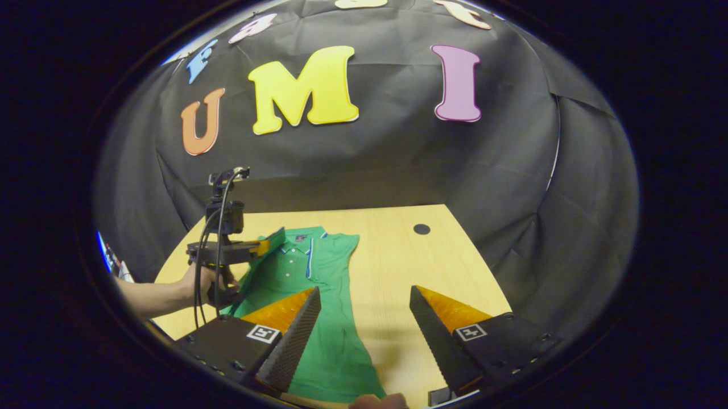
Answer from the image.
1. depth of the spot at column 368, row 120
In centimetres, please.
The spot at column 368, row 120 sits about 45 centimetres away.
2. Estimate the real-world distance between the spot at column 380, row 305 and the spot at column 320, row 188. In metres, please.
It comes to 0.45 metres.
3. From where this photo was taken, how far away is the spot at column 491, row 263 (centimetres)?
72 centimetres.
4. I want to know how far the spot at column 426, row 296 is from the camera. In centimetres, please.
Depth: 12 centimetres.
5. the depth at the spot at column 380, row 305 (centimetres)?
Estimated at 33 centimetres.
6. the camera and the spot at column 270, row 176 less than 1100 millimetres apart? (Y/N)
Y
